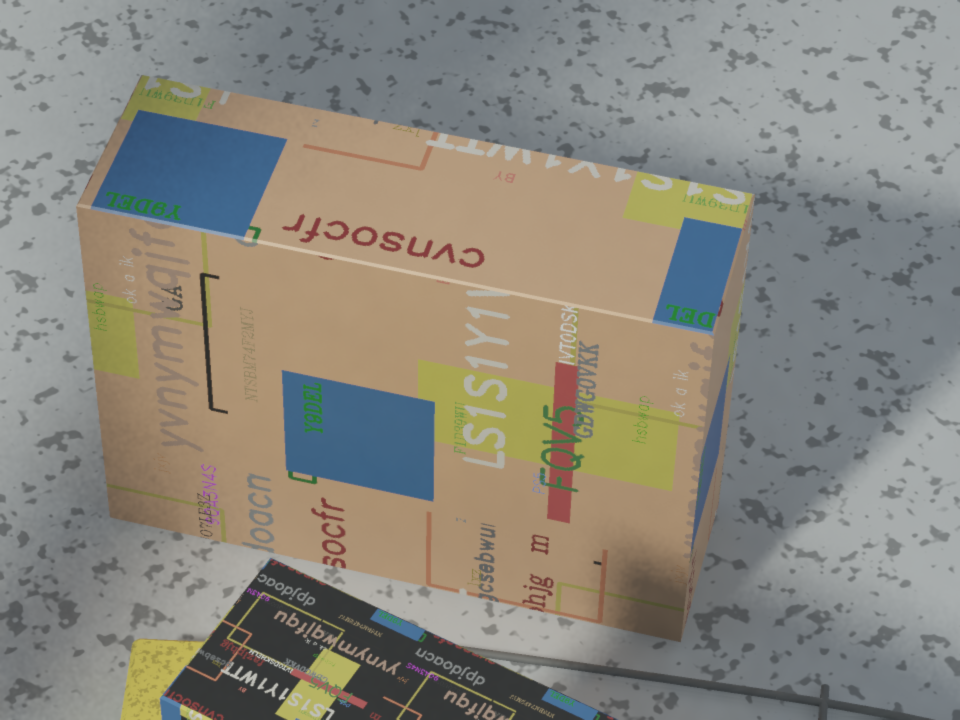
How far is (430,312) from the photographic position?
40.91 inches

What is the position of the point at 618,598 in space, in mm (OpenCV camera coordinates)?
(50, 86, 1124)

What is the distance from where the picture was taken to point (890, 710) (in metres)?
1.11

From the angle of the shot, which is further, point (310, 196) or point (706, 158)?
point (706, 158)

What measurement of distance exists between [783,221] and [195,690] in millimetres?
488

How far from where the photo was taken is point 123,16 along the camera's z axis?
135.8 centimetres

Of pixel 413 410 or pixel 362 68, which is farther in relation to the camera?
pixel 362 68

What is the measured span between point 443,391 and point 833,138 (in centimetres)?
31.4

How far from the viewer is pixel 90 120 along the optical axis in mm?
1314

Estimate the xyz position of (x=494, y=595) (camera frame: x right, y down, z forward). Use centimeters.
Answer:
(0.5, 8.6, 114.2)

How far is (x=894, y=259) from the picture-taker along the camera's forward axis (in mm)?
1267

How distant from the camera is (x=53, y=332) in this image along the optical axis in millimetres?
1232

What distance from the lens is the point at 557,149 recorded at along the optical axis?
130.7 centimetres

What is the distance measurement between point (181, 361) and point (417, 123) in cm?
25.8

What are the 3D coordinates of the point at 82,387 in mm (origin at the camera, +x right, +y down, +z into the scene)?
(-154, 11, 1212)

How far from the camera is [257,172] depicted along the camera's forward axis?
1.06 metres

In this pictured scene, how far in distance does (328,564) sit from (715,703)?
15.3 cm

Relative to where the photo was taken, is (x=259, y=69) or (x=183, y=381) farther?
(x=259, y=69)

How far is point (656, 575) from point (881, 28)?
0.35 m

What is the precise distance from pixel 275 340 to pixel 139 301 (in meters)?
0.05

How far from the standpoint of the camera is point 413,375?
3.492ft
